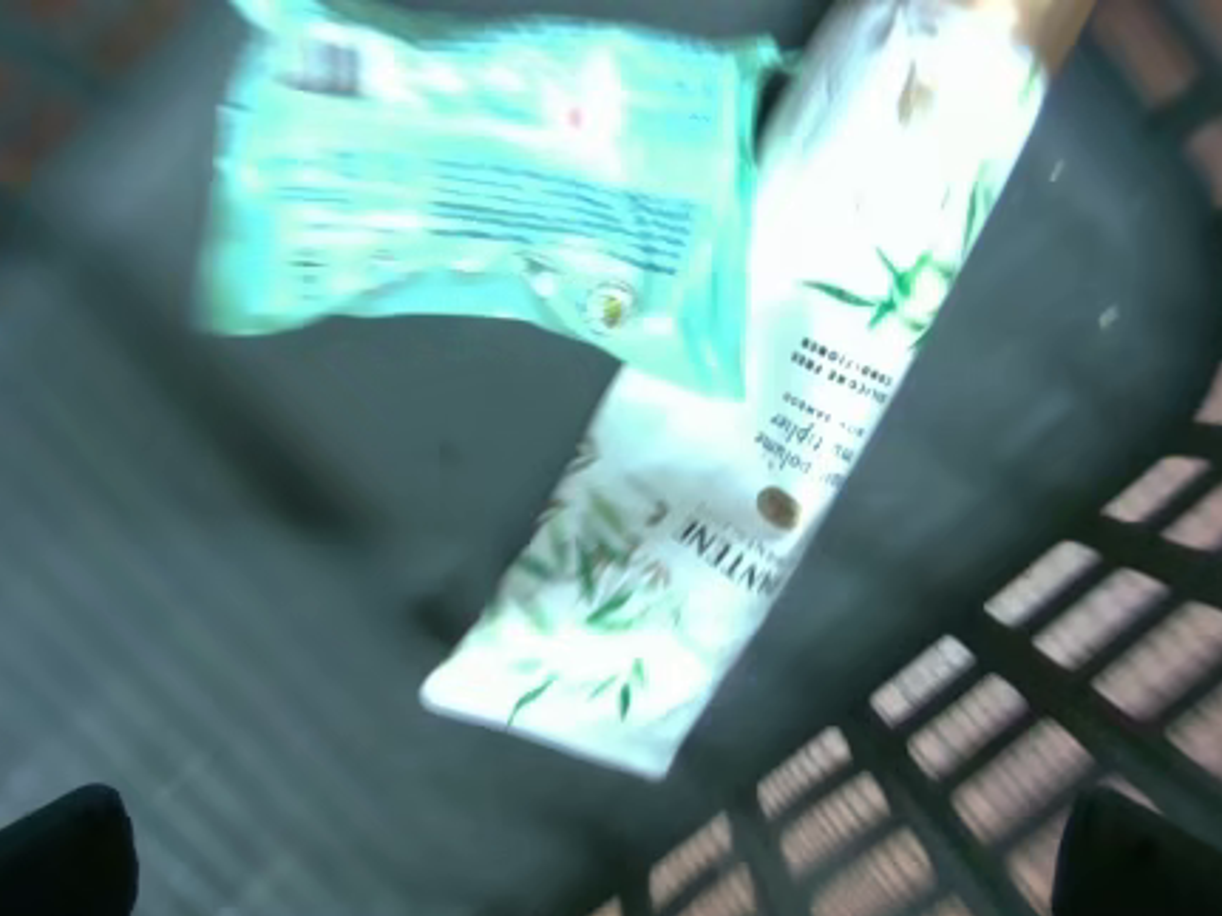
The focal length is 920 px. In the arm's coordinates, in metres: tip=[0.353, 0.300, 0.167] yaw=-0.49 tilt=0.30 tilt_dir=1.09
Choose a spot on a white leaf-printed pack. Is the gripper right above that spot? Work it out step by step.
White leaf-printed pack: pixel (642, 582)
Where the gripper would land: (576, 585)
Error right in the picture ~ 0.015 m
Error up in the picture ~ 0.001 m
Picture right, in the arm's axes = (cos(yaw), sin(yaw)) = (cos(-0.49), sin(-0.49)) = (0.882, -0.471)
Picture up, in the arm's axes = (-sin(yaw), cos(yaw)) = (0.471, 0.882)
Move = error right * picture right + error up * picture up = 0.015 * (0.882, -0.471) + 0.001 * (0.471, 0.882) = (0.014, -0.006) m
Goal = tip + move = (0.353, 0.300) + (0.014, -0.006) = (0.367, 0.294) m
Distance to move = sqrt(0.014**2 + (-0.006)**2) = 0.015 m
Lined up (within 0.02 m)? 0.015 < 0.02, so yes
